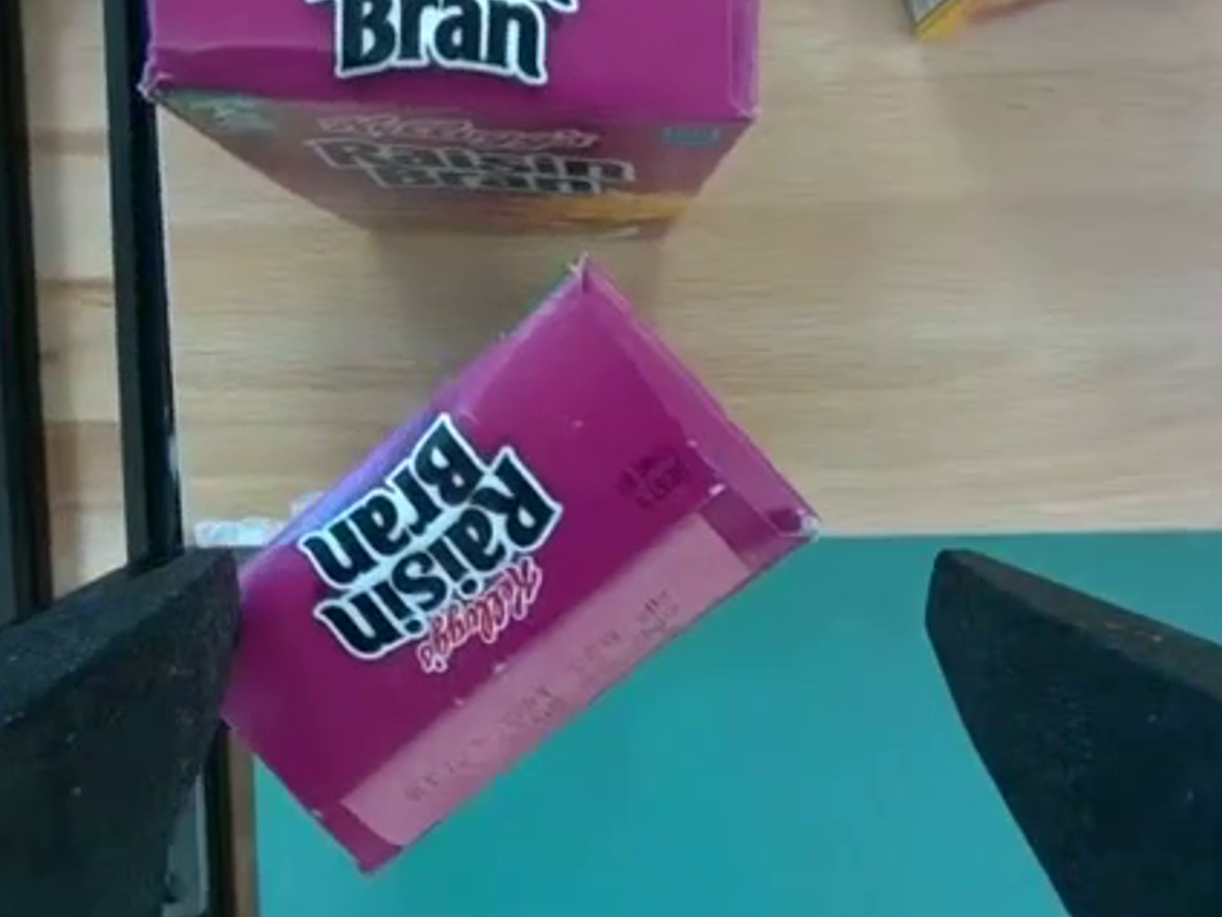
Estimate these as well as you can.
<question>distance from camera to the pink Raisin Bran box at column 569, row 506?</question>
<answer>roughly 4.2 inches</answer>
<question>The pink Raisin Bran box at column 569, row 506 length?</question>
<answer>roughly 2.6 inches</answer>
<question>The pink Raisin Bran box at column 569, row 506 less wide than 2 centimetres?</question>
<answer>no</answer>
